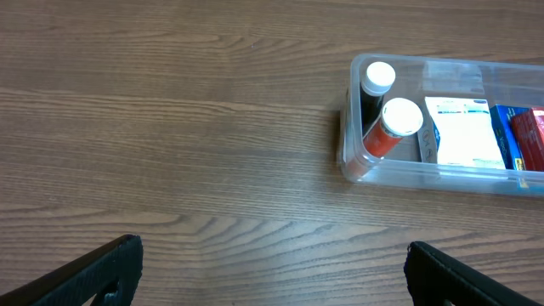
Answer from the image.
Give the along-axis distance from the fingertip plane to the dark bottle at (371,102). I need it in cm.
22 centimetres
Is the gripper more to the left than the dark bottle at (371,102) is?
yep
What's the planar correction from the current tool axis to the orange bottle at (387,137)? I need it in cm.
right: 10 centimetres and down: 2 centimetres
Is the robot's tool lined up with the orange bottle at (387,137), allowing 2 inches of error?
nope
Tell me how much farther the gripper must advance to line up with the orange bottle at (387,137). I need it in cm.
16 centimetres
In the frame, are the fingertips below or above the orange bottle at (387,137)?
below
